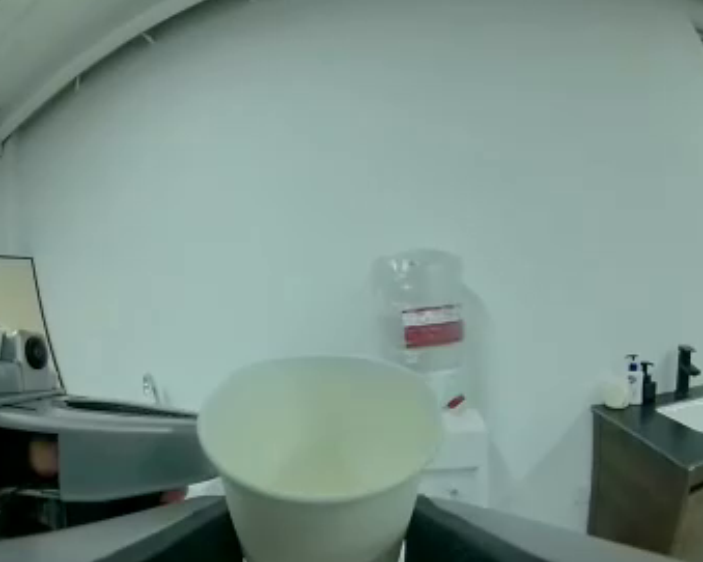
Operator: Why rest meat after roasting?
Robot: Resting lets the juices settle back through the meat, so less runs out when it's sliced.
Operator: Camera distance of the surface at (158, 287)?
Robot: In camera coordinates, the surface at (158, 287) has a depth of 114.9 cm.
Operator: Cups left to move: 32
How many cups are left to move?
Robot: 32 cups
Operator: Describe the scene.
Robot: A gripper holds a pale cup in front of a plain, light-coloured wall. Behind it is a water dispenser topped with a clear bottle that has a red and white label. On the right, a dark-topped cabinet has a sink, a black faucet and some pump bottles.
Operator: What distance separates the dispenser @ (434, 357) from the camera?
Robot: Measured from the camera, the dispenser @ (434, 357) is 78.7 cm away.
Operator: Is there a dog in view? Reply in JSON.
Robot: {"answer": "no"}
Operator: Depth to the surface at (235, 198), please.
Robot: Looking through the camera, the surface at (235, 198) is about 112.4 cm away.
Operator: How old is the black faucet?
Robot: The photo can't show how old the faucet is.
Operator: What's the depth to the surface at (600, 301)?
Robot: Measured from the camera, the surface at (600, 301) is 94.0 cm away.
